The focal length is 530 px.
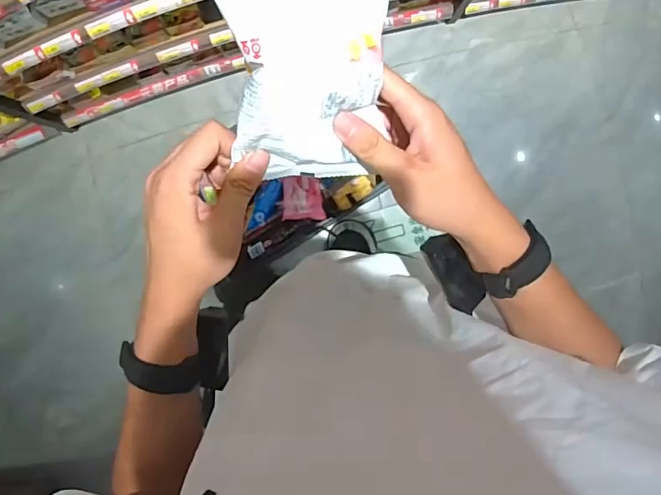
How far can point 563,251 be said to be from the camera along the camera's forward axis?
1.56 meters

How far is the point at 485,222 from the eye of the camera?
35.7 centimetres

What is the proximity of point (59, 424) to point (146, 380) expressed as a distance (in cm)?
152.8

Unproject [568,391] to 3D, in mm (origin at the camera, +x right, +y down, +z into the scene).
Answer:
(147, 89, 292)

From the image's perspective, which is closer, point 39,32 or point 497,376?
point 497,376

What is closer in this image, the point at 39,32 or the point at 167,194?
the point at 167,194

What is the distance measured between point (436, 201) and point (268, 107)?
127 mm

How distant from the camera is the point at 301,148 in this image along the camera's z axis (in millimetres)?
352

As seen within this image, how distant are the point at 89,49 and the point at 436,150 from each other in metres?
1.04

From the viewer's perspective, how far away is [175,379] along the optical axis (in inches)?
15.15

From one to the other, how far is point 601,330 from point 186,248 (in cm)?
33.4

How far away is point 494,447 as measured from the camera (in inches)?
10.14

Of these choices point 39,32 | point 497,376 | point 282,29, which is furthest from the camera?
point 39,32

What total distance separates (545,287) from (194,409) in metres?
0.29

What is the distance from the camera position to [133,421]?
0.38 meters

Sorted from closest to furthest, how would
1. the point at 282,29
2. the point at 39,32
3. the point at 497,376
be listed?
the point at 282,29 < the point at 497,376 < the point at 39,32

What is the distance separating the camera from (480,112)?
4.935 ft

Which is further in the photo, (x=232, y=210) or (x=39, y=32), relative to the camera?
(x=39, y=32)

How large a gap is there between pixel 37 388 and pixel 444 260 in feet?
5.45

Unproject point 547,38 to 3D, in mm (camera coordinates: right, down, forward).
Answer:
(688, -653, 1457)

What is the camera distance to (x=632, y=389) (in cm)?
28.2

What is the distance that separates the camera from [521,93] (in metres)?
1.49

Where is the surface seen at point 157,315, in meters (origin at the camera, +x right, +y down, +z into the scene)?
(-0.125, 0.050, 0.363)
